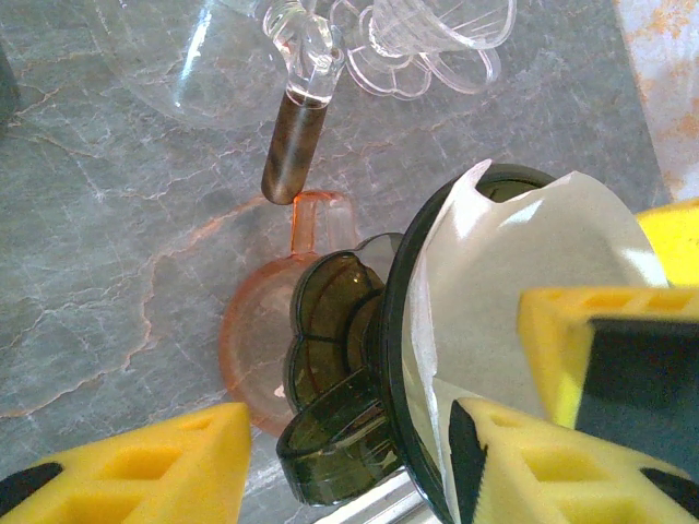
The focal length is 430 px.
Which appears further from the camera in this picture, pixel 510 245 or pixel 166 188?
pixel 166 188

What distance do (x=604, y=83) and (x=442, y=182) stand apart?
31.6 cm

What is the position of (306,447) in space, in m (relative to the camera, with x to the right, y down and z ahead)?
(-0.009, 0.045, 0.105)

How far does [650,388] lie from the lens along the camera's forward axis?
0.273 ft

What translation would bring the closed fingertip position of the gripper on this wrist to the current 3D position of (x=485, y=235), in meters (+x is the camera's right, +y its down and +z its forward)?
(0.036, -0.042, 0.019)

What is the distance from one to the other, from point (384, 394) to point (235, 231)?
176 mm

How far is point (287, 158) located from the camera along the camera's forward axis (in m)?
0.206

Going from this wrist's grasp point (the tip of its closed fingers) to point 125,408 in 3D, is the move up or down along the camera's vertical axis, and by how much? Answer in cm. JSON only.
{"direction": "down", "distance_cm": 3.6}

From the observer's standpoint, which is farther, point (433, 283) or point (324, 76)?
point (324, 76)

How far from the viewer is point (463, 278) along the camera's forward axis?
0.361ft

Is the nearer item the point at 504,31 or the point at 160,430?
the point at 160,430

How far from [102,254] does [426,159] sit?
0.234m

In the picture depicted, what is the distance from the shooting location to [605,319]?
0.091 metres

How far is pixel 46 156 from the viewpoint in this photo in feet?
0.680

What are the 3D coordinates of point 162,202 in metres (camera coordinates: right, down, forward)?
(-0.098, -0.033, 0.231)

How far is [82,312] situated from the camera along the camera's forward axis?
20.5 centimetres

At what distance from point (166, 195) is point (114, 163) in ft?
0.098

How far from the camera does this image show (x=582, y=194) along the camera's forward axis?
126 millimetres

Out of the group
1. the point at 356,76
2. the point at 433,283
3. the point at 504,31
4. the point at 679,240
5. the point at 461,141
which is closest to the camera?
the point at 433,283

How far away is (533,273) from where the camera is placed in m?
0.130

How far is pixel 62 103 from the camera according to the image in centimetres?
21.4

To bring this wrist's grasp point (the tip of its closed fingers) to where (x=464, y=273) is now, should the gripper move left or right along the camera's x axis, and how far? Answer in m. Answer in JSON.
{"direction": "right", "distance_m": 0.030}

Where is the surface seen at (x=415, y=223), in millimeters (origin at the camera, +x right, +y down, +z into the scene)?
(17, -10, 104)

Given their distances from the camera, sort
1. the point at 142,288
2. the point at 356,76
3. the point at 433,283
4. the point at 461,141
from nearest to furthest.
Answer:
1. the point at 433,283
2. the point at 142,288
3. the point at 356,76
4. the point at 461,141

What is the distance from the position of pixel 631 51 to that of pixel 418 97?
45.2 cm

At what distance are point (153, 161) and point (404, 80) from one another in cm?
20.4

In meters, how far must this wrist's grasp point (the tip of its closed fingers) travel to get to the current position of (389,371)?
0.014
